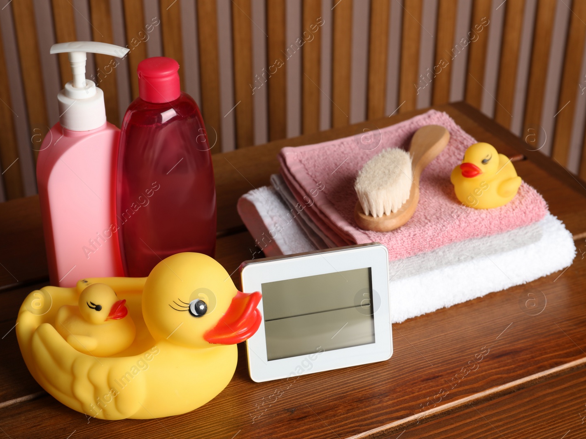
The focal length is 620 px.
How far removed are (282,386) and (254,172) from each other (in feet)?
1.29

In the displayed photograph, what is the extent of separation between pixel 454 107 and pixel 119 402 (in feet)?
2.57

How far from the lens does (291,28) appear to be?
1507mm

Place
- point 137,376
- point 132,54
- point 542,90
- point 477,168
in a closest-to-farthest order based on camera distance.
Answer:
point 137,376
point 477,168
point 132,54
point 542,90

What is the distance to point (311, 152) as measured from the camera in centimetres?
79

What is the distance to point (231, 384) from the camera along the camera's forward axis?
1.86ft

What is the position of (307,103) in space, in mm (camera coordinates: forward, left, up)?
(1537, -36, 289)

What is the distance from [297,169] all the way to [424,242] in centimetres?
19

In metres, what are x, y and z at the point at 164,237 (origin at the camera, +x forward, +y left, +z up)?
(0.62, 0.13, -0.02)

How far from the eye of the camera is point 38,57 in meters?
1.34

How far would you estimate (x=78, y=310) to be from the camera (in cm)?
53

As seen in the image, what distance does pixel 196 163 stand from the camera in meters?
0.60

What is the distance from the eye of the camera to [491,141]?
953mm

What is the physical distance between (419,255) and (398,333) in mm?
85

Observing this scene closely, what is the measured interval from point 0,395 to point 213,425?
7.7 inches

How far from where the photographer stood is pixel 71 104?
1.80 ft

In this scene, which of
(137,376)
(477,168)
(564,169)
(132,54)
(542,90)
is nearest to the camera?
(137,376)

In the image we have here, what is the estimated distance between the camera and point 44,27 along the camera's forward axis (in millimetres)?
1367

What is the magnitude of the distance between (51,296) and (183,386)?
152mm

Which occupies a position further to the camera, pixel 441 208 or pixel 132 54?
pixel 132 54

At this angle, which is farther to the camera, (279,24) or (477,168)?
(279,24)

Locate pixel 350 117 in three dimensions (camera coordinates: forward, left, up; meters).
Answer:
(1.67, -0.16, 0.27)

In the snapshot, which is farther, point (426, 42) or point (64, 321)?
point (426, 42)
